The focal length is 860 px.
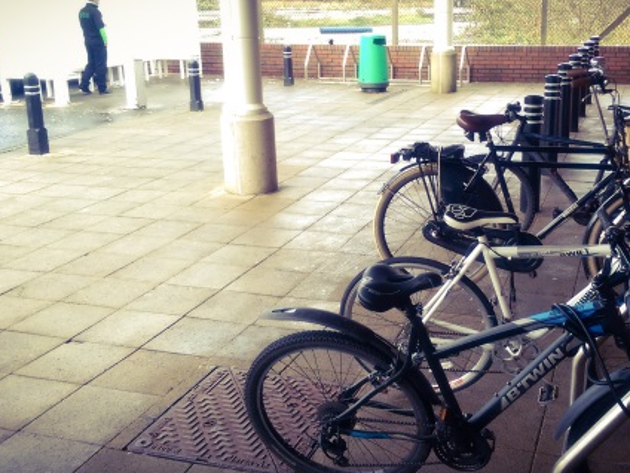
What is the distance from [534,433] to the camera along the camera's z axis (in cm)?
348

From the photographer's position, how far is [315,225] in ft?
21.8

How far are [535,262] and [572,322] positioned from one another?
60.0 inches

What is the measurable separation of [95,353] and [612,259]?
270cm

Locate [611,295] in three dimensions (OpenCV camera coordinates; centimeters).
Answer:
(98, 19, 276)

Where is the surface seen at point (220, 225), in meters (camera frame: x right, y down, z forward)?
(-0.72, -0.09, 6.75)

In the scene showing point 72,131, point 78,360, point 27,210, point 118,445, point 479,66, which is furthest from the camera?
point 479,66

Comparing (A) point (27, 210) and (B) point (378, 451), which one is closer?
(B) point (378, 451)

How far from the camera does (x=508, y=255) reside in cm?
352

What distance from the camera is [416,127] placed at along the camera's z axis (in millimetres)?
10915

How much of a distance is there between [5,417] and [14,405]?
11 centimetres

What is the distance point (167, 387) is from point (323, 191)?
3.85 metres

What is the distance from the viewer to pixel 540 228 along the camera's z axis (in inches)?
248

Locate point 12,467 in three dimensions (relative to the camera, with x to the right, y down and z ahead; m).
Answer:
(-1.16, 0.89, 3.48)

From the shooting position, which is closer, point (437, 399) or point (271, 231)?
point (437, 399)

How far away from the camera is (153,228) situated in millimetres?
6768

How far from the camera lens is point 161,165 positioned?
9064 millimetres

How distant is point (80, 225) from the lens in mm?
6932

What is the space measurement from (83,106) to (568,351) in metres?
11.9

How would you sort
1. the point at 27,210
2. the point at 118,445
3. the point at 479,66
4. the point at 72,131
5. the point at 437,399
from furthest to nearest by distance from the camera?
the point at 479,66
the point at 72,131
the point at 27,210
the point at 118,445
the point at 437,399

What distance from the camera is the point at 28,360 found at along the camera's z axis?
176 inches

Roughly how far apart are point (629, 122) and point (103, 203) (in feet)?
15.3
